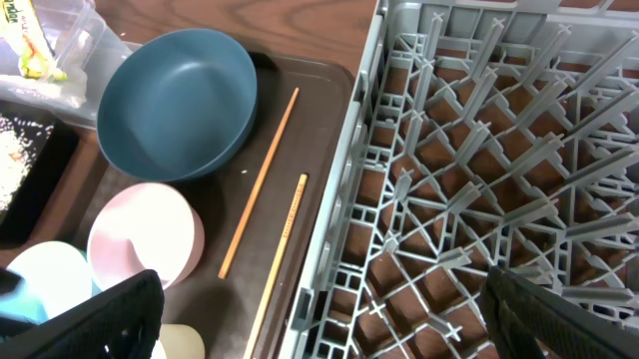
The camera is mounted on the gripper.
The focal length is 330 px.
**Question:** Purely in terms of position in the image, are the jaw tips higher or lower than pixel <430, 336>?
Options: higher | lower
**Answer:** higher

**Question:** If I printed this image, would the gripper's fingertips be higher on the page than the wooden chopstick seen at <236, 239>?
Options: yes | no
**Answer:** no

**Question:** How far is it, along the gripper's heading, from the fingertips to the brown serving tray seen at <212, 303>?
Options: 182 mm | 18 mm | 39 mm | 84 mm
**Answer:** 182 mm

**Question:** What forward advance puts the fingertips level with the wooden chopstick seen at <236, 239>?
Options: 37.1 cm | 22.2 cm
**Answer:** 22.2 cm

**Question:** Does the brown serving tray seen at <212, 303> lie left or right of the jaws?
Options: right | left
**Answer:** left

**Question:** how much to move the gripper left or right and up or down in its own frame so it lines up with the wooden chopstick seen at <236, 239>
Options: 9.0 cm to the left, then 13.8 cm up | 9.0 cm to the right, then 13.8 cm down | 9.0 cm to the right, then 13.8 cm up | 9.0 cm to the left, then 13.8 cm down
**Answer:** 9.0 cm to the left, then 13.8 cm down

